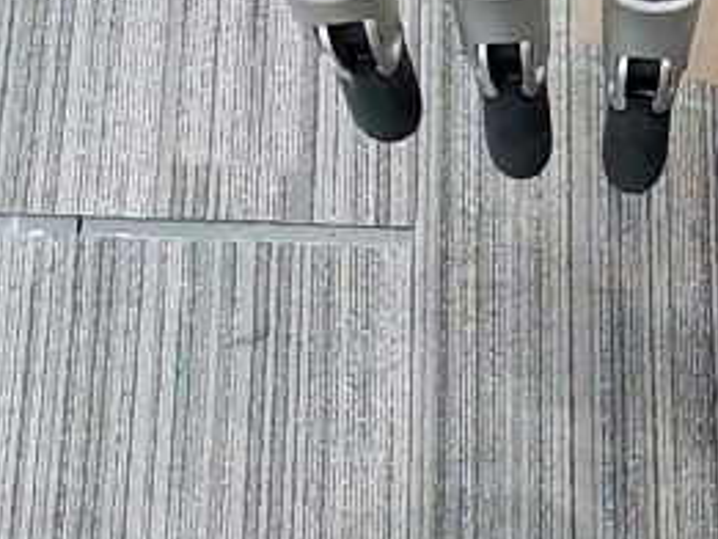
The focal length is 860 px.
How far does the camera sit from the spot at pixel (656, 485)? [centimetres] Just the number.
51.3
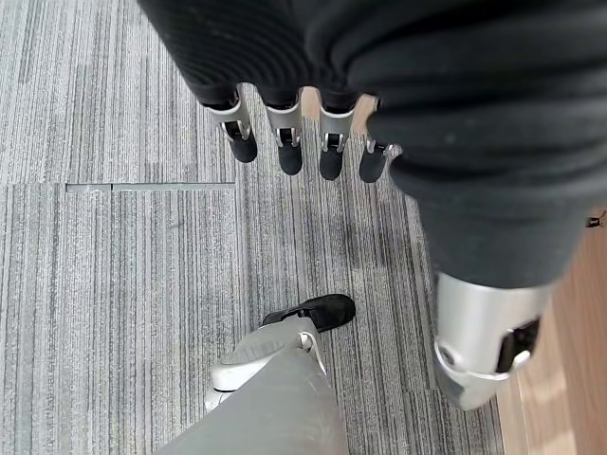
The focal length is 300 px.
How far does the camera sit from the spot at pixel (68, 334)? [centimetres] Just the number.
48.3
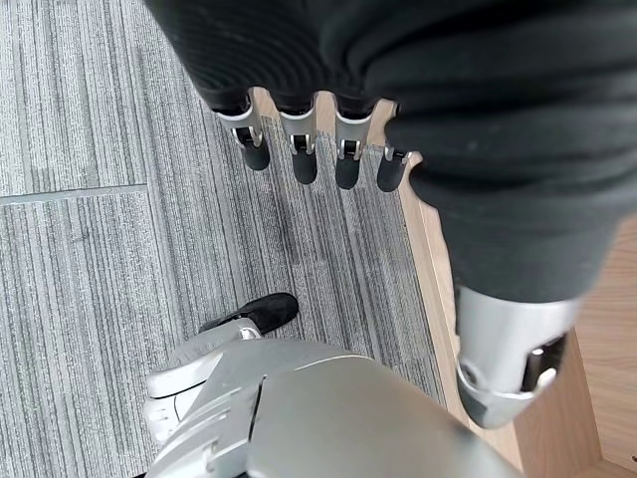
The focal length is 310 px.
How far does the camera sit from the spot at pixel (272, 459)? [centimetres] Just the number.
7.3
